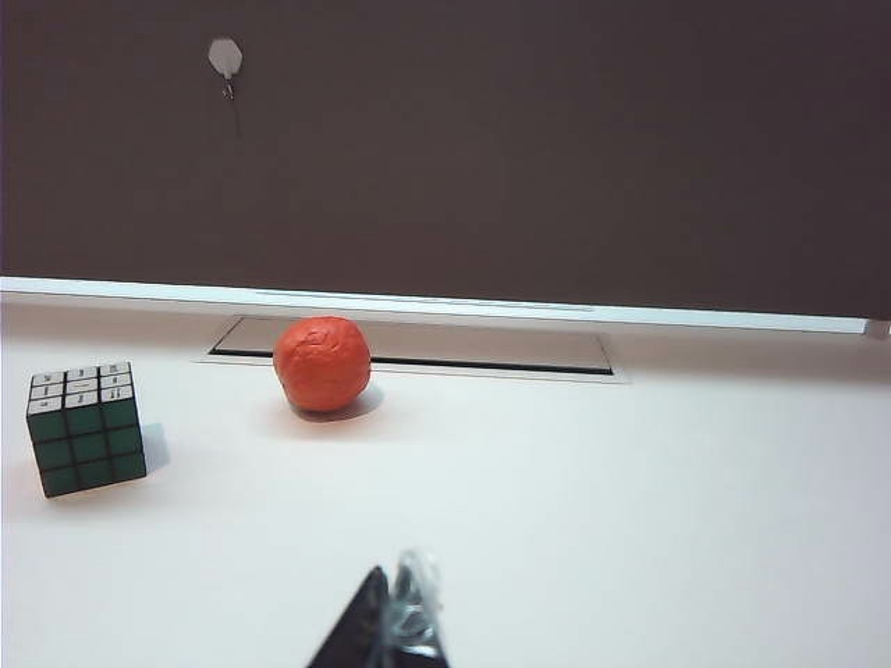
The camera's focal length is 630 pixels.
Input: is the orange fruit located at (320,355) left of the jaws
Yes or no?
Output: yes
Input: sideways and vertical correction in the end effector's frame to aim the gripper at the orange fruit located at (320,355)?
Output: 3.6 inches left; 6.7 inches down
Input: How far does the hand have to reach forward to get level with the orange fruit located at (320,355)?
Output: 12.3 inches
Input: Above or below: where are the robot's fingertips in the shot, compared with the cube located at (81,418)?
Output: below
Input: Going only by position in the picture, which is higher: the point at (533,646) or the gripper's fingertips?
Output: the gripper's fingertips
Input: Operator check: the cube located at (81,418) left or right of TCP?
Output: left
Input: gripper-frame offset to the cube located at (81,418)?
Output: 8.4 inches left; 6.2 inches down; 8.9 inches forward
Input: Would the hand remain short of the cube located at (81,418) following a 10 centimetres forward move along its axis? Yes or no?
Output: yes
